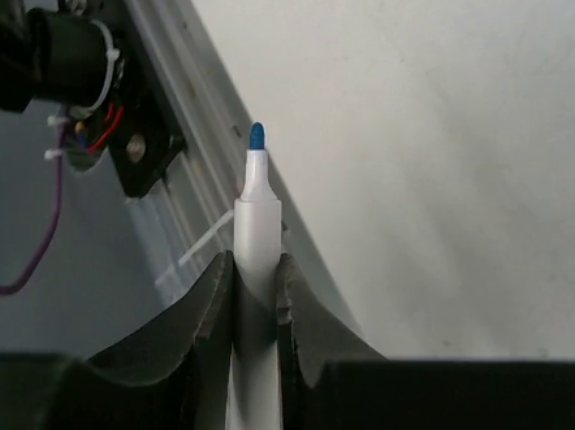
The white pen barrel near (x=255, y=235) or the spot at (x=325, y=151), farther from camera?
spot at (x=325, y=151)
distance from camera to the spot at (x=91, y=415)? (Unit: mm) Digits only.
41
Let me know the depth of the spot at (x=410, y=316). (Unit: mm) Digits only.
225
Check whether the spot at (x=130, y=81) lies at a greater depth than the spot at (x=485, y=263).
yes
